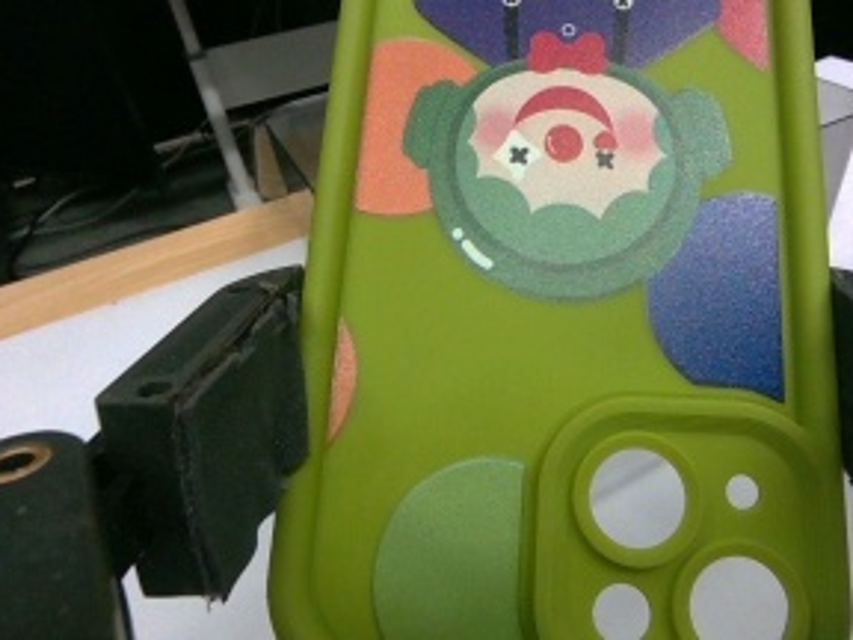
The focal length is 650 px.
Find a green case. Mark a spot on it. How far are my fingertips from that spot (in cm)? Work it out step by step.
Where the fingertips would meet: pixel (552, 328), depth ≈ 11.4 cm
Green case: pixel (570, 478), depth ≈ 8.1 cm
Ahead = object depth - fingertip depth = 8.1 - 11.4 = -3.3 cm
Right of the fingertips ≈ -0.1 cm
Down from the fingertips ≈ 1.7 cm
Distance = √(ahead² + right² + down²) = √((-3.3)² + (-0.1)² + 1.7²) = 3.7 cm
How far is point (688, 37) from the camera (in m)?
0.093
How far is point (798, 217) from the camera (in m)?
0.086
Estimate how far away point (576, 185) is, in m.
0.088
